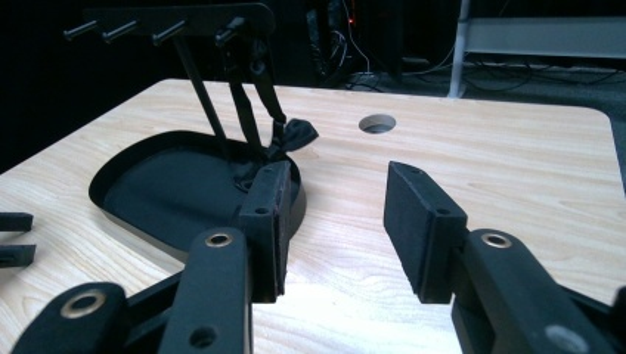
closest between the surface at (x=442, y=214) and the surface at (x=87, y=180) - The surface at (x=442, y=214).
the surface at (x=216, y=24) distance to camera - 0.276 metres.
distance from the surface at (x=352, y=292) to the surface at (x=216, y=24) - 0.253 metres.
